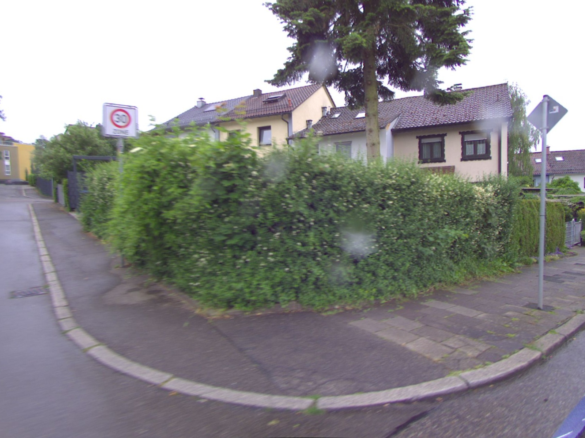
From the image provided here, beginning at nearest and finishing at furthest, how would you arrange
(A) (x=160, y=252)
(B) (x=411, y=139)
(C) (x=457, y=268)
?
(A) (x=160, y=252), (C) (x=457, y=268), (B) (x=411, y=139)

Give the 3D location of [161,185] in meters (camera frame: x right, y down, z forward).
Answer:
(-1.96, -0.49, 5.53)

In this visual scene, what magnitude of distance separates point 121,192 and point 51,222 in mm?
11534

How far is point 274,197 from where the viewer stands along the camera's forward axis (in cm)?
504

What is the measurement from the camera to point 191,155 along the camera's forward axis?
5.50 metres

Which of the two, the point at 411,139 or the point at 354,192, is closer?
the point at 354,192

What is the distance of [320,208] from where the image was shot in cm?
525

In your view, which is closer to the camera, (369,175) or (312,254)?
(312,254)

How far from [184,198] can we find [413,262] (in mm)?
4022

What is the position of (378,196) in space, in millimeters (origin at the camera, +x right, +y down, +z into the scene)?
(1379, -355, 5764)

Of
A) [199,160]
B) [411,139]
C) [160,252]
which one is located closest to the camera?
[199,160]

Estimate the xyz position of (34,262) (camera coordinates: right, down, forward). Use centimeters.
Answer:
(-581, 95, 843)

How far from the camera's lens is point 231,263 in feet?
16.8

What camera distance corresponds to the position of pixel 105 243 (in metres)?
5.92

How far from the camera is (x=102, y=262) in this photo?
7.96 metres

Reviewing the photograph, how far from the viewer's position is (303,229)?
519 centimetres

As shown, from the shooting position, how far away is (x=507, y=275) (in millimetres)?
7989

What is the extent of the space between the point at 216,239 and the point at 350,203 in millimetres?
2056

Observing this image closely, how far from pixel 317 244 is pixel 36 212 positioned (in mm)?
19202

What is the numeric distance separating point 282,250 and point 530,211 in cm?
868

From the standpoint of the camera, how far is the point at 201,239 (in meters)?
5.23

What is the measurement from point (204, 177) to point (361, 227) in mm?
2419

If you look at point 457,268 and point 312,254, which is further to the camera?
point 457,268
